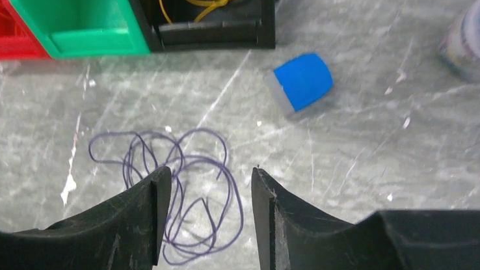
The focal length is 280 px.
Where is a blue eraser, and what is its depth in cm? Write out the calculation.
Position in the image: (300, 81)
Edges: (274, 97), (327, 67)
Span in pixels = √((327 - 274)² + (97 - 67)²) = 61 px
Real span ≈ 5.1 cm
Depth = focal length · real span / span in pixels = 280 · 5.1 / 61 = 23.4 cm
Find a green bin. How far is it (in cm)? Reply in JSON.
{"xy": [77, 15], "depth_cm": 32.2}
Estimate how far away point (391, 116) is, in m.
0.248
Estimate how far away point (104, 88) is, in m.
0.326
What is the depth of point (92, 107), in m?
0.331
